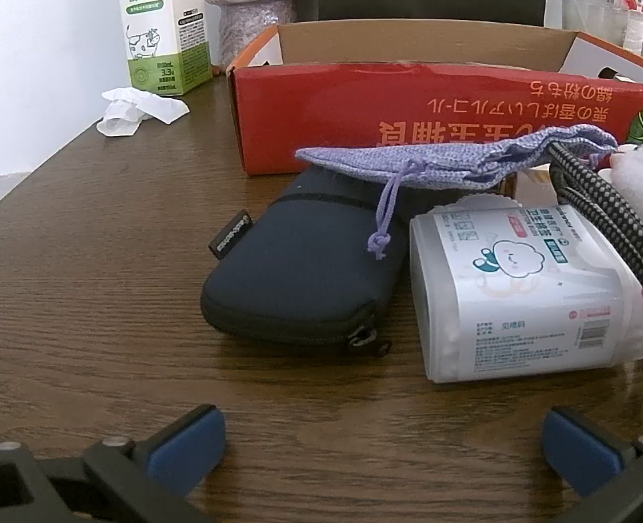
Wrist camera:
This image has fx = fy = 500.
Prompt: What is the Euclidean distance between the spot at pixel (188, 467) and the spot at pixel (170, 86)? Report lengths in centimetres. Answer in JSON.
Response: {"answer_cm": 49.0}

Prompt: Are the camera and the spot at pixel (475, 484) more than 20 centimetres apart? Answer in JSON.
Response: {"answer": false}

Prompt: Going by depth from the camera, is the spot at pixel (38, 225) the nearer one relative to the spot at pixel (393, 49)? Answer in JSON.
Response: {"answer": true}

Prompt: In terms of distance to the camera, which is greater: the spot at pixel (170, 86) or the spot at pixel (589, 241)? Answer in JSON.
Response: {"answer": "spot at pixel (170, 86)"}

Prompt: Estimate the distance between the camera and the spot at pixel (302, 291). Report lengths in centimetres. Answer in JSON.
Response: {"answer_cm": 17.2}

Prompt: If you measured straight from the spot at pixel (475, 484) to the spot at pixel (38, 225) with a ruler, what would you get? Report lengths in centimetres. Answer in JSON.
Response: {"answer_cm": 30.7}

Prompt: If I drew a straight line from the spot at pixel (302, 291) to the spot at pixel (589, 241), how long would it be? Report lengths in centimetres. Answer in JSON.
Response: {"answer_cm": 10.2}

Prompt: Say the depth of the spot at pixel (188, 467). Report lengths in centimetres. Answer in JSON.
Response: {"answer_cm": 11.7}

